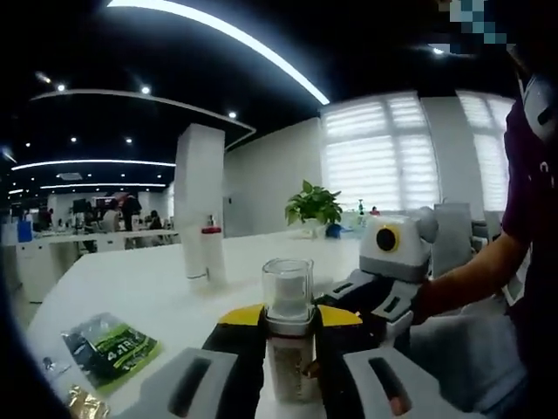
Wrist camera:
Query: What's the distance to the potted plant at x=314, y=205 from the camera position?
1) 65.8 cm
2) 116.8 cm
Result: 2) 116.8 cm
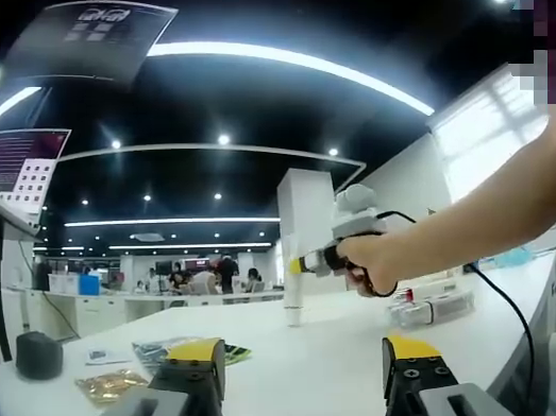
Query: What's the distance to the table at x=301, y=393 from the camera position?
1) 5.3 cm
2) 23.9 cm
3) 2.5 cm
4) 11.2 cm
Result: 4) 11.2 cm
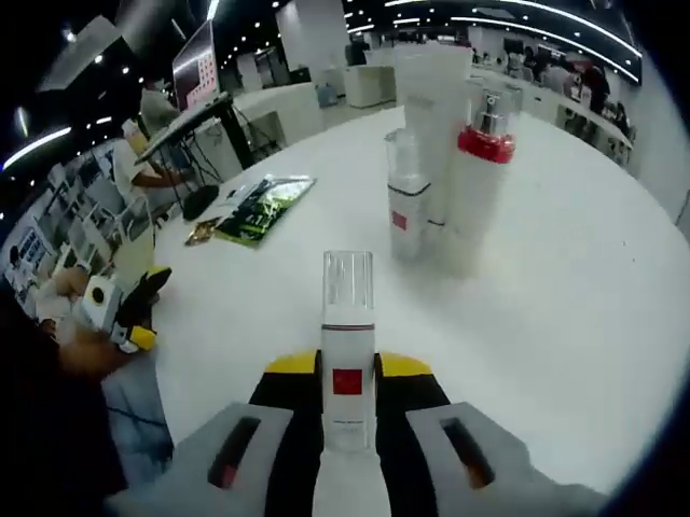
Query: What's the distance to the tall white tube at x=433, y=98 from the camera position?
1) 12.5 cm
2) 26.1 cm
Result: 1) 12.5 cm
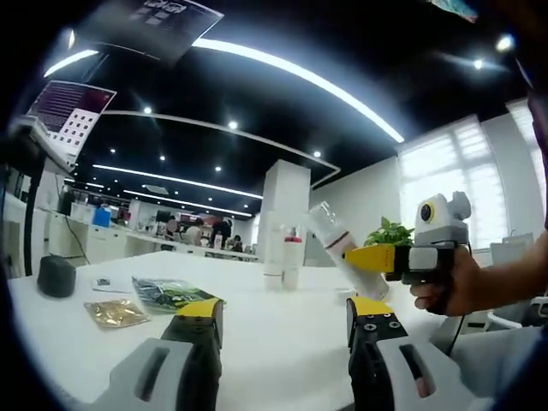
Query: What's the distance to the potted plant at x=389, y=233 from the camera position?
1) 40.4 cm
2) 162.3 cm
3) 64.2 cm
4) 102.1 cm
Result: 4) 102.1 cm
